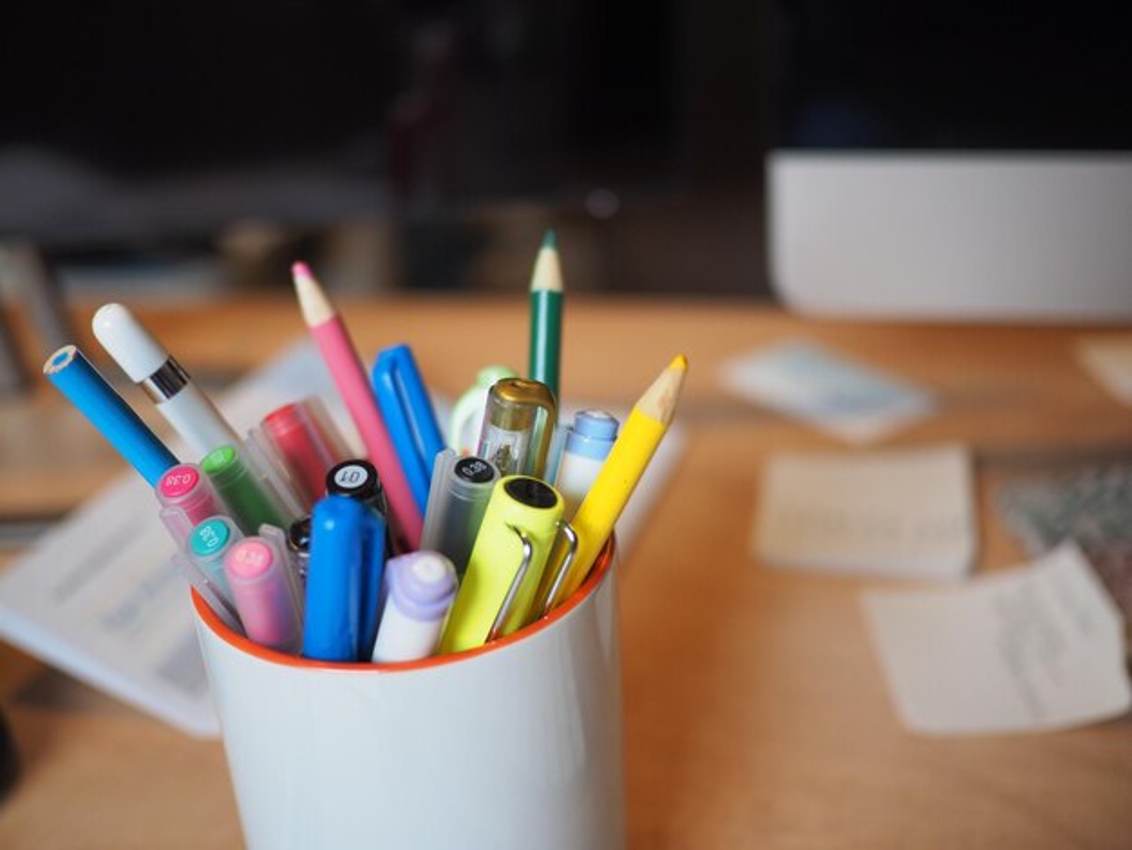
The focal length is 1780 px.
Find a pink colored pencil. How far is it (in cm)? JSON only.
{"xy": [357, 396], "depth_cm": 39.7}
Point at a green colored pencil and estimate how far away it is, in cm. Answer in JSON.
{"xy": [547, 315], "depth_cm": 39.9}
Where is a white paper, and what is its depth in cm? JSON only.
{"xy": [1004, 651], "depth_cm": 49.2}
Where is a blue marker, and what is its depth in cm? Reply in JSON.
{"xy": [407, 416], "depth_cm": 39.7}
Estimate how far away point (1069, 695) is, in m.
0.470
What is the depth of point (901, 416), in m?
0.639
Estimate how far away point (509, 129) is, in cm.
64.6
